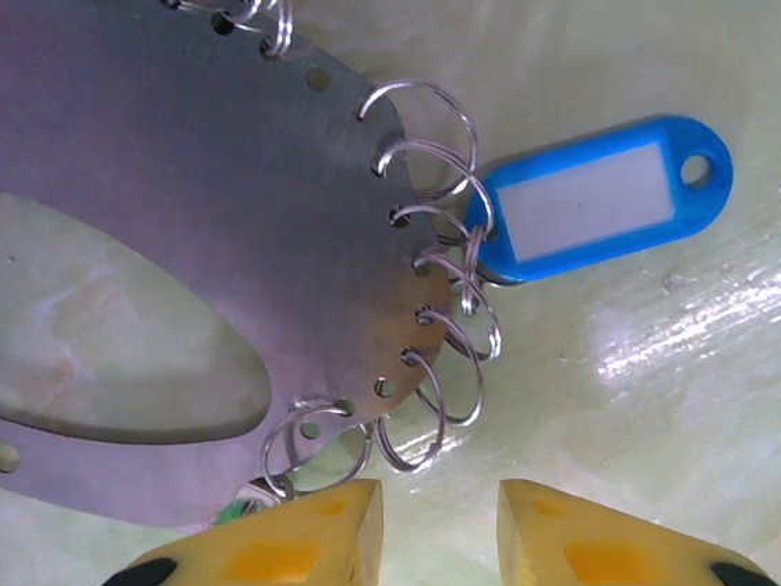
Prompt: Shift needed to aim at the white label at (x=607, y=205), excluding any forward motion?
Response: right by 3.1 centimetres, up by 3.8 centimetres

Prompt: What is the remaining forward travel for the fingers to reach the white label at (x=607, y=205)?
Response: 2.9 centimetres

